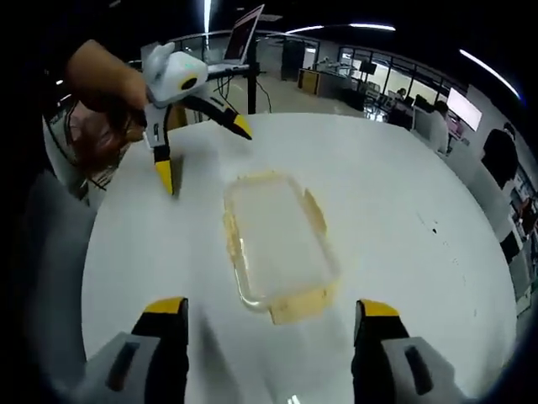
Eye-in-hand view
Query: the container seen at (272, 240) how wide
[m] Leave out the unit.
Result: 0.116
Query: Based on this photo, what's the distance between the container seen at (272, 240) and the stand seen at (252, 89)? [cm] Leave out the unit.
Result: 70.0
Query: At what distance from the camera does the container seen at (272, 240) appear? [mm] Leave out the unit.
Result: 205
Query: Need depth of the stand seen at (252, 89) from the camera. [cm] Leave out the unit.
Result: 61.1
